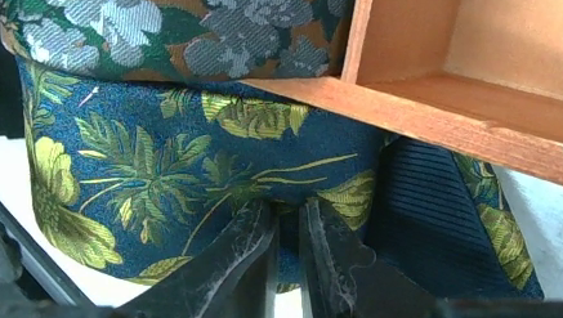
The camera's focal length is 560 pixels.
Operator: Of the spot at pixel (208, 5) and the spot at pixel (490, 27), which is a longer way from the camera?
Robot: Given the spot at pixel (208, 5) and the spot at pixel (490, 27), the farther one from the lens is the spot at pixel (490, 27).
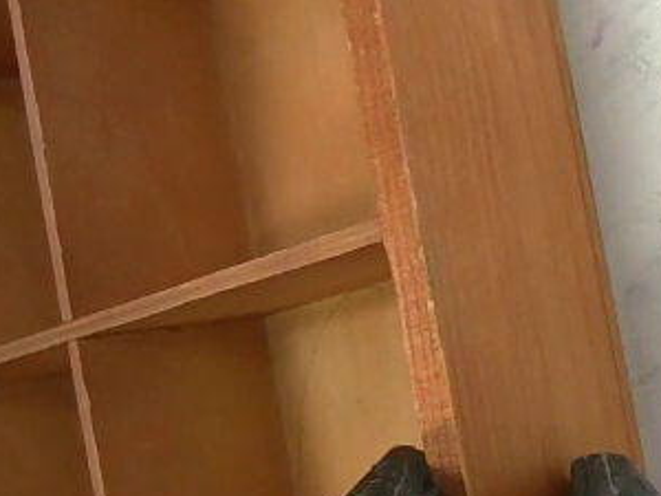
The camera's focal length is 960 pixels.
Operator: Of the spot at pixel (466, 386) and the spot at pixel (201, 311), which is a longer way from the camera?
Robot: Given the spot at pixel (466, 386) and the spot at pixel (201, 311), the farther one from the lens is the spot at pixel (201, 311).
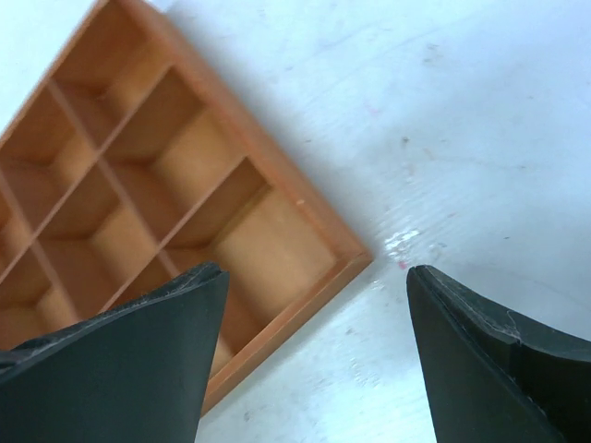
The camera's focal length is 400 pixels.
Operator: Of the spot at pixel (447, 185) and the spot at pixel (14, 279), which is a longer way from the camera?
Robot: Given the spot at pixel (447, 185) and the spot at pixel (14, 279), the farther one from the lens is the spot at pixel (14, 279).
